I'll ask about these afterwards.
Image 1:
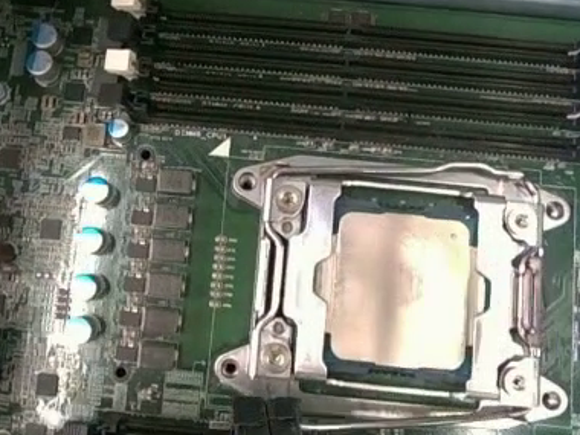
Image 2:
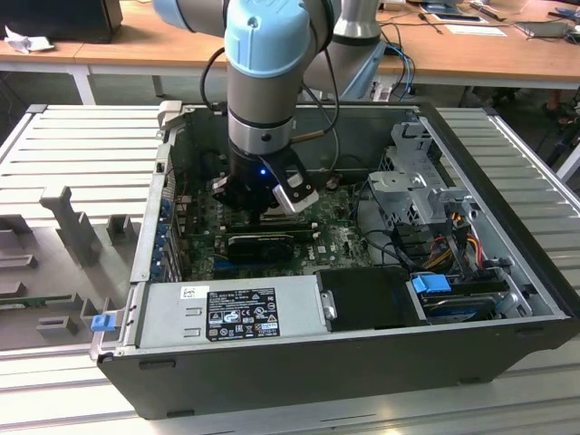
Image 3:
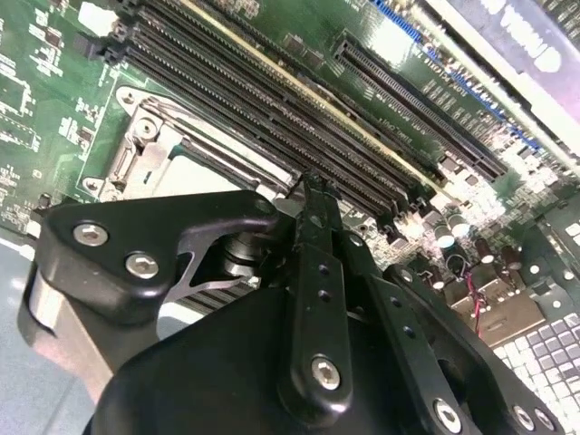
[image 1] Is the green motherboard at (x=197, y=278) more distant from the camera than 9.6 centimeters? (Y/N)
Y
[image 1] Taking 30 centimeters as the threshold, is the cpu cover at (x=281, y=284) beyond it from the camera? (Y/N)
N
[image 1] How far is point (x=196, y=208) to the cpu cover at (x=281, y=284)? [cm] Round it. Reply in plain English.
The distance is about 3 centimeters.
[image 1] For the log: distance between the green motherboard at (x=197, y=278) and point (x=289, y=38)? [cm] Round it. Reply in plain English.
They're about 8 centimeters apart.
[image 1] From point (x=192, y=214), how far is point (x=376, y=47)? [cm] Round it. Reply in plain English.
About 8 centimeters apart.
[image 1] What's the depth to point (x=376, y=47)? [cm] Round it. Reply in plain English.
Roughly 19 centimeters.
